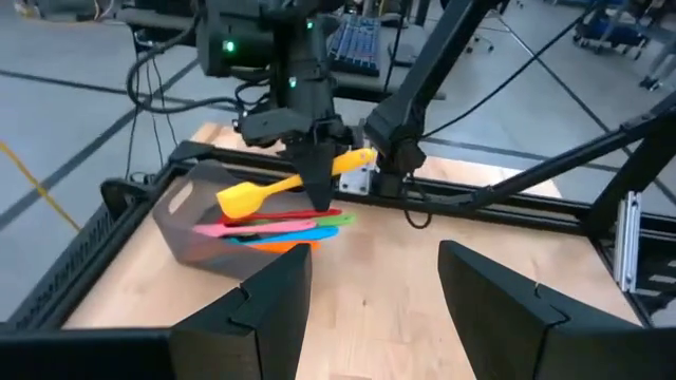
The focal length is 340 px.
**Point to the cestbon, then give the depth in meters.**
can't see any cestbon

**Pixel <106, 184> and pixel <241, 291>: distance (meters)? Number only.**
0.54

